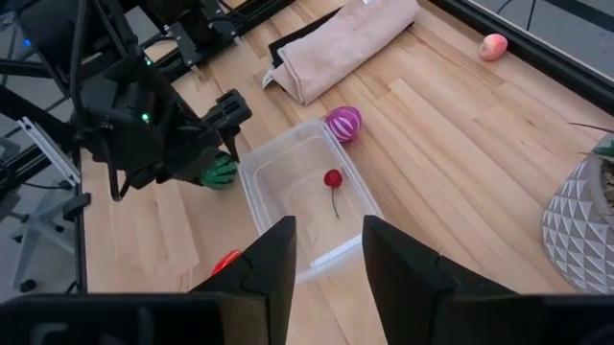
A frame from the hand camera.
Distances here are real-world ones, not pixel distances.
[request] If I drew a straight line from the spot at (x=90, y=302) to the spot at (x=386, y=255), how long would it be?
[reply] about 6.8 cm
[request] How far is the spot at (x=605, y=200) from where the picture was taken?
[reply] about 21.1 cm
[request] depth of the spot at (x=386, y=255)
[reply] about 8.5 cm
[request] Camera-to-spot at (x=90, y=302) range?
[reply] about 3.4 cm
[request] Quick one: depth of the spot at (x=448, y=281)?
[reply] about 6.3 cm
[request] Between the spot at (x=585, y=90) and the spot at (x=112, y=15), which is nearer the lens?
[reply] the spot at (x=112, y=15)
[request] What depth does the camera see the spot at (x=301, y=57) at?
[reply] about 52.0 cm
